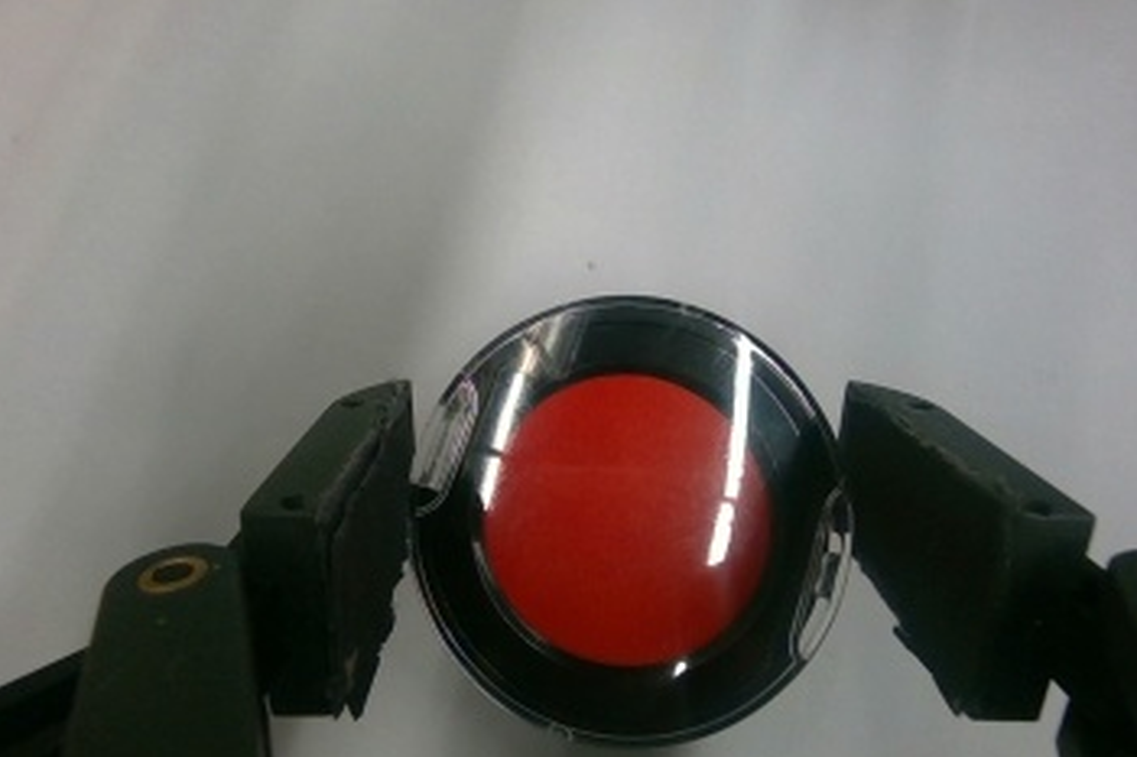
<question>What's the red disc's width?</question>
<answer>3.6 centimeters</answer>
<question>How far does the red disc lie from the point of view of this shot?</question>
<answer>8.9 centimeters</answer>
